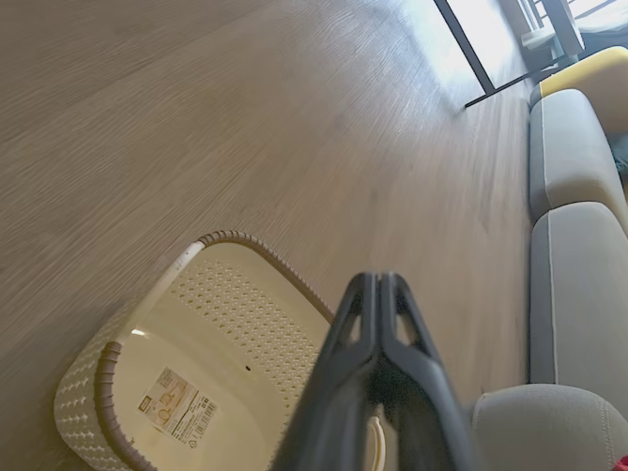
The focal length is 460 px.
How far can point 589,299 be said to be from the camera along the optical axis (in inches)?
51.27

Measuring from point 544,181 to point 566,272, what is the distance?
61.0 centimetres

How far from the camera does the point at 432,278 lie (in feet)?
3.515

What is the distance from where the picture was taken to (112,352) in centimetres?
37.1

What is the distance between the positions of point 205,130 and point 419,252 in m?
0.576

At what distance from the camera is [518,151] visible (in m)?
2.103

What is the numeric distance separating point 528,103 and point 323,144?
2.241 meters

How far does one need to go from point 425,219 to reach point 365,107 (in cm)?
31.7

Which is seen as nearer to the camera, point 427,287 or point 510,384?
point 427,287

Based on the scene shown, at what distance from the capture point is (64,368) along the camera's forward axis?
18.95 inches

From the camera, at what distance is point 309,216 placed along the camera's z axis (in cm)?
82.2

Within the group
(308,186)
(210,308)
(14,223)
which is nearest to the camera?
(14,223)

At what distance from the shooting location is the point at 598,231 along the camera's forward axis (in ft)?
4.946

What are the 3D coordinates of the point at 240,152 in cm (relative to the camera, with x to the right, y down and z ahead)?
(-11.4, -13.2, 75.4)

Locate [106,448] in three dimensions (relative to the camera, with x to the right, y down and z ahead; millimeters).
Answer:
(-155, 161, 374)

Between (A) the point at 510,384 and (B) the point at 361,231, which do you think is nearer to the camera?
(B) the point at 361,231

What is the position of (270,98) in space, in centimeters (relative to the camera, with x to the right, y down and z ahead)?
(-7.7, -24.8, 85.1)

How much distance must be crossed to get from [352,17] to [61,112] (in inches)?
34.00

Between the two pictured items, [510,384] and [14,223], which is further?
[510,384]

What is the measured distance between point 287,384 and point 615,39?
3646mm

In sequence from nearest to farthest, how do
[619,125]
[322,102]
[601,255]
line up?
[322,102]
[601,255]
[619,125]

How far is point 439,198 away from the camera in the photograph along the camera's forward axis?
1.250m

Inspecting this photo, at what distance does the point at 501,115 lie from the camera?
2064 mm
